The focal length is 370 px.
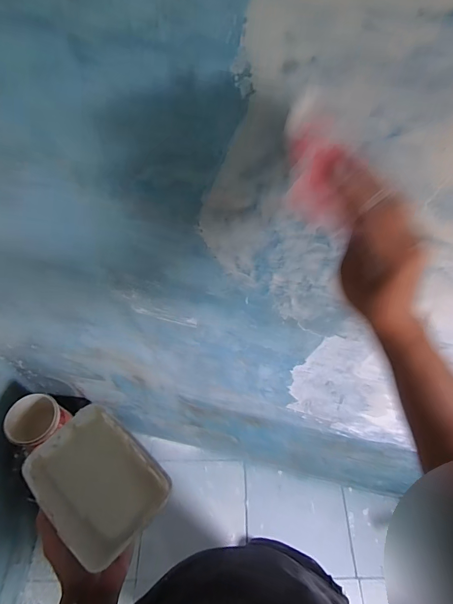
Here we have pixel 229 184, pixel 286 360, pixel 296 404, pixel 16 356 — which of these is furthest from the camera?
pixel 16 356

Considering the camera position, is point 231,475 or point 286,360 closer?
point 286,360

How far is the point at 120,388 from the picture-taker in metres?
1.135

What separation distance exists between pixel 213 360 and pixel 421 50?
647mm

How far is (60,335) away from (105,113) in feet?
2.194

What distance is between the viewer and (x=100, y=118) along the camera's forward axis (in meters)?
0.393

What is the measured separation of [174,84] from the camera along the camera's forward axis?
347mm

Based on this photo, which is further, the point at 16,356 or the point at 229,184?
the point at 16,356

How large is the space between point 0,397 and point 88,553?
97.9 centimetres

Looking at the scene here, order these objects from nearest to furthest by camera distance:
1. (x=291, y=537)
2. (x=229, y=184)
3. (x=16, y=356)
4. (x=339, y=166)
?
(x=339, y=166) → (x=229, y=184) → (x=16, y=356) → (x=291, y=537)

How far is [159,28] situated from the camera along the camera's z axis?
0.310 m

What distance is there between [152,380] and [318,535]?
0.979 m

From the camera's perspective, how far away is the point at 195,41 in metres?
0.312

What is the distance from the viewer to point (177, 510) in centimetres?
147.2

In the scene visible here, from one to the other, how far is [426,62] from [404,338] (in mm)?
226

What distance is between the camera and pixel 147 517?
423 mm

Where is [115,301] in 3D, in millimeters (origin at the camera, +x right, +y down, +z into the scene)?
(-214, 0, 705)

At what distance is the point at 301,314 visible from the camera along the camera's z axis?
1.967 feet

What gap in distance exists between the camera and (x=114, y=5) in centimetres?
30.1

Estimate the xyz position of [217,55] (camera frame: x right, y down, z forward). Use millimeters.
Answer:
(-8, -214, 318)

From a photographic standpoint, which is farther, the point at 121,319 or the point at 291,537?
the point at 291,537

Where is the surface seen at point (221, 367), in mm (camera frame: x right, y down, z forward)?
(-12, 150, 833)

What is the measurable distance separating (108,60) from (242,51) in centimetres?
12.7
